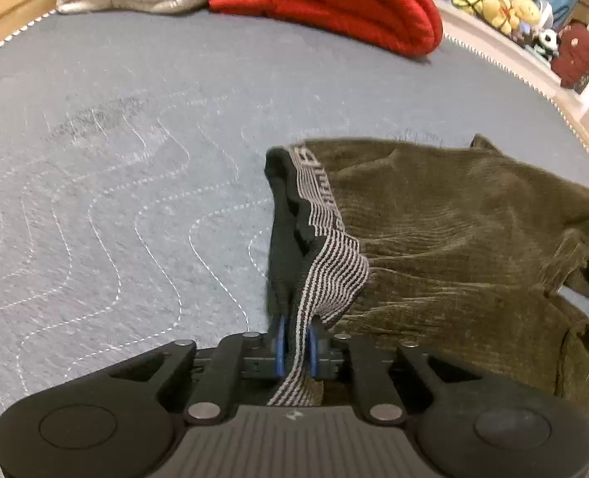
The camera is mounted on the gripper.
how far away is the grey quilted bed at <119, 176> from the camera in this shot
[inches] Round it.

11 in

Let me know the depth of the point at <240, 53>. [inches] Round it.

19 in

Along the viewing direction, how far away is the point at <257, 33> in inches? Round it.

22 in

Need depth of the point at <189, 300> from the camera. [inches] Round it.

9 in

From this vantage point, how far off is the point at <363, 29> in inches? Round it.

24 in

Would the point at <389, 280> be farther from the viewpoint than the point at <108, 164>? Answer yes or no.

no

Camera distance of the point at <420, 42> in inches? Round it.

24 in

